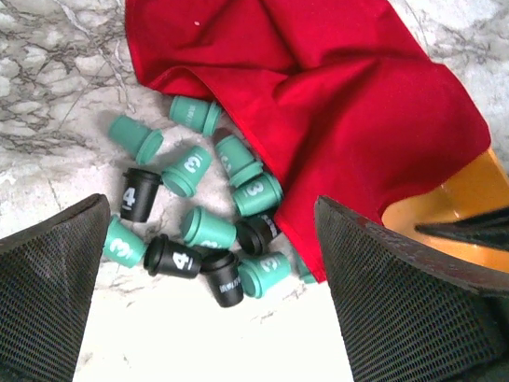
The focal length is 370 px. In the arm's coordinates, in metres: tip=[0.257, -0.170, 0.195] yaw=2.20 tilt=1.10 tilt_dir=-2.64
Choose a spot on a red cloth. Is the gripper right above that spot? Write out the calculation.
Red cloth: pixel (304, 52)
Where the gripper would land: (158, 221)
Offset right in the picture: about 0.139 m
Offset up in the picture: about 0.167 m
Picture right, in the arm's axes = (cos(yaw), sin(yaw)) = (cos(2.20), sin(2.20)) = (-0.589, 0.808)
Picture up, in the arm's axes = (-sin(yaw), cos(yaw)) = (-0.808, -0.589)
Move = offset right * picture right + offset up * picture up = 0.139 * (-0.589, 0.808) + 0.167 * (-0.808, -0.589) = (-0.217, 0.014) m
New position = tip + move = (0.257, -0.170) + (-0.217, 0.014) = (0.040, -0.156) m
Distance to move = sqrt((-0.217)^2 + 0.014^2) = 0.217 m
Lined up (within 0.02 m)? 0.217 >= 0.02, so no
